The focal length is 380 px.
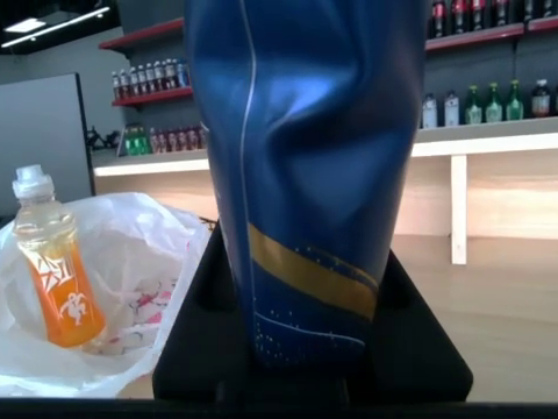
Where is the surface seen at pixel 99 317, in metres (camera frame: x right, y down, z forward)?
(-0.226, 0.135, 0.462)

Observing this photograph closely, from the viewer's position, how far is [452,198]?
1.713ft

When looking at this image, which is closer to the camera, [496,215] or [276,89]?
[276,89]

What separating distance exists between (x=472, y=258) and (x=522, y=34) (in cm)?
151.2

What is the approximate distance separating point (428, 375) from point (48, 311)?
0.476 metres

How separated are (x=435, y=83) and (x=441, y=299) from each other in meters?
1.641

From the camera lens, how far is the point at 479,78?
1.753 metres

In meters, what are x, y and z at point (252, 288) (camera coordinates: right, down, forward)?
(-0.004, 0.013, 0.063)

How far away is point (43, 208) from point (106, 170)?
0.345 metres

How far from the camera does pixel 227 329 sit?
0.074m

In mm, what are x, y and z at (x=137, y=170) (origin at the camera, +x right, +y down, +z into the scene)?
(-259, -71, 679)

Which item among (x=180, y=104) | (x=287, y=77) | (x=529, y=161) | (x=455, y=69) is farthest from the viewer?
(x=180, y=104)

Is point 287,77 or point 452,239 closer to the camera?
point 287,77

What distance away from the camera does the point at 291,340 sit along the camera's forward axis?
0.065 m

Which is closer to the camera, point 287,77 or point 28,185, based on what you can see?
point 287,77

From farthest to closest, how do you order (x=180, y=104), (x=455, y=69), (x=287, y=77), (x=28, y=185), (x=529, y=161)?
(x=180, y=104)
(x=455, y=69)
(x=529, y=161)
(x=28, y=185)
(x=287, y=77)

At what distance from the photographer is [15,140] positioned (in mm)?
770

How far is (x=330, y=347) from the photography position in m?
0.066

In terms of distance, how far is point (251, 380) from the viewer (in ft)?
0.215

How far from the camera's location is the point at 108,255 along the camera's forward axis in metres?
0.528

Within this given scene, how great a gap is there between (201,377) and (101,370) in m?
0.365

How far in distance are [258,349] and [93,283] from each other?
52.3 centimetres

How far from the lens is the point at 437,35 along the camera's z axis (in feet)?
5.483
